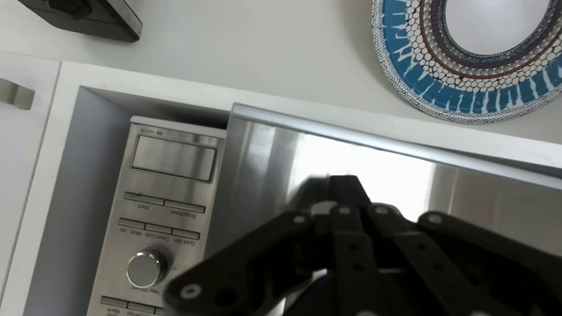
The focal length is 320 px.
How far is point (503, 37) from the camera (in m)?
0.58
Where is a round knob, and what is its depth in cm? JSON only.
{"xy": [147, 269], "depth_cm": 24.9}
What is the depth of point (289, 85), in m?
0.62
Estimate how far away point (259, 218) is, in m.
0.20
